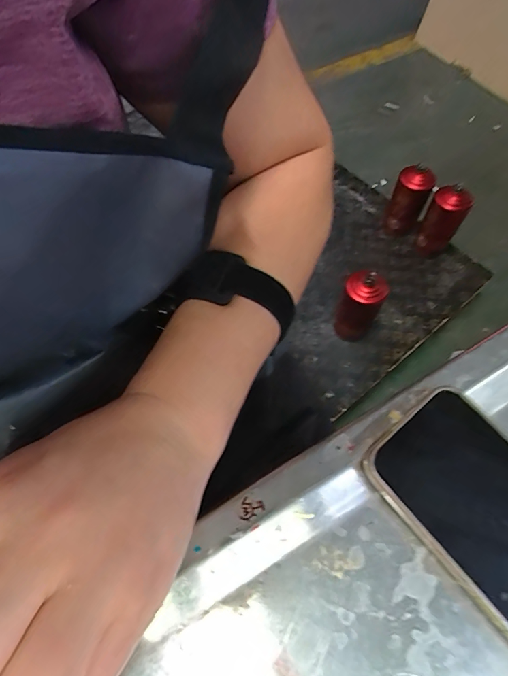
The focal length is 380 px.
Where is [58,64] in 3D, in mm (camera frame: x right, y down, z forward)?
(-65, -90, 126)

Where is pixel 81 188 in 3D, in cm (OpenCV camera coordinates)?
(-7.0, -6.1, 15.4)

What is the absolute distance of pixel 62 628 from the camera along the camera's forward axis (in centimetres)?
10.1

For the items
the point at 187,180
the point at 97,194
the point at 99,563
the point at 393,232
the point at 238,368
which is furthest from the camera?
the point at 393,232

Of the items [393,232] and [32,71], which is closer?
[32,71]

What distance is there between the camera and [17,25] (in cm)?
11.7

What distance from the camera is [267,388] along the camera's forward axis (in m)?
0.342

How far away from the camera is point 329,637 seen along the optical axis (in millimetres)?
187

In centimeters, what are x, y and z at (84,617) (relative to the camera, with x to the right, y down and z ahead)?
(-4.7, 7.7, 10.6)

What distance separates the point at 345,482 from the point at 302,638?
0.251ft

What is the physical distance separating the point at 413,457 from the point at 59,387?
20.0cm

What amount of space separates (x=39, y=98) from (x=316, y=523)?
227 millimetres

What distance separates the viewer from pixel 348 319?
0.882m

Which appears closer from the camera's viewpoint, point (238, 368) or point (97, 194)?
point (97, 194)

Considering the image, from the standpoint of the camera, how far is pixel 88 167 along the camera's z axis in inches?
6.02

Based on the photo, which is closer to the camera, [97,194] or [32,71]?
[32,71]

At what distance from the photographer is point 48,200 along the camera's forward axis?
0.149 meters

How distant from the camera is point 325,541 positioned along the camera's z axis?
0.205 m

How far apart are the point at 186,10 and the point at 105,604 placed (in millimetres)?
230

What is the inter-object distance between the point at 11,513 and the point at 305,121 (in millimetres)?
252

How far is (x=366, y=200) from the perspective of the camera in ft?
3.444

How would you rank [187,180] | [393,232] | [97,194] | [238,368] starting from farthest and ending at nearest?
1. [393,232]
2. [238,368]
3. [187,180]
4. [97,194]

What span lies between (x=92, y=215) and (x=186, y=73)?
8.5 centimetres
